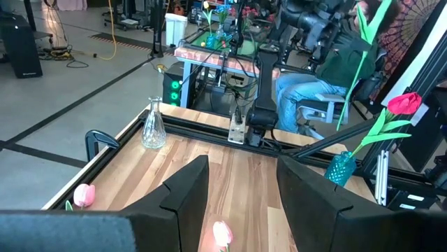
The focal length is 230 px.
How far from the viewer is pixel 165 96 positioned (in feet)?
7.76

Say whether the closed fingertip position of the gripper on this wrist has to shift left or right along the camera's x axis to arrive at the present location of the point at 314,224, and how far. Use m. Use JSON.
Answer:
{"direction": "right", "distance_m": 0.018}

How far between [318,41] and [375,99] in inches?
133.26

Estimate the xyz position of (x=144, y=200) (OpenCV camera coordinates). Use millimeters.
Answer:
(-23, 20, 64)

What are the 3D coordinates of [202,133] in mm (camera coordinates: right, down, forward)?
(-73, 19, 730)

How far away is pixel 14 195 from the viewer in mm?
1373

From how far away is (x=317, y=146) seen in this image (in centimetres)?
68.7

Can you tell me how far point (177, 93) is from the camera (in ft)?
7.43

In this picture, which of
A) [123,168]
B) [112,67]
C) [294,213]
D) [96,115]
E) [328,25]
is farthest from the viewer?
[112,67]

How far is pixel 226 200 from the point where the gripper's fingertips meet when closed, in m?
0.46

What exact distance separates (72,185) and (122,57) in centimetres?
385.0

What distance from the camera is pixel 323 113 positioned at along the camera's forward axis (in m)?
2.10

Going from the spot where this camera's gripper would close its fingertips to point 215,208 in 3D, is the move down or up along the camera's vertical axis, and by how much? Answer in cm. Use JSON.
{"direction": "down", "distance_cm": 16.3}

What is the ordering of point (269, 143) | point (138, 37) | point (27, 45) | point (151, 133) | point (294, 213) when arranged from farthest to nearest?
point (138, 37)
point (27, 45)
point (269, 143)
point (151, 133)
point (294, 213)

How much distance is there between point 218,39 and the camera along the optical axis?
1.95 meters

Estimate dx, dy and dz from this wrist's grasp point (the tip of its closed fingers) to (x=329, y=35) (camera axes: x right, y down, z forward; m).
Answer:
(0.200, -0.204, 0.340)

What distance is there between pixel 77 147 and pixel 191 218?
212.8cm

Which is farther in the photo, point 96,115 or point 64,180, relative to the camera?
point 96,115

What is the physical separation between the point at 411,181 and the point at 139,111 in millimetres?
2365

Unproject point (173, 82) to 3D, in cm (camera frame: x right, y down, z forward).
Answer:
(-50.8, -45.2, 224.0)

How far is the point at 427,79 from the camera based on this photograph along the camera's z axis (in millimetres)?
546

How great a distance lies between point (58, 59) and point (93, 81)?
94.1 cm

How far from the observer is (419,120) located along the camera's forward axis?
7.635ft

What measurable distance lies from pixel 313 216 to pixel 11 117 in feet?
8.93

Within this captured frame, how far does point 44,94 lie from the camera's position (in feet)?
7.94

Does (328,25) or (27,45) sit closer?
(328,25)
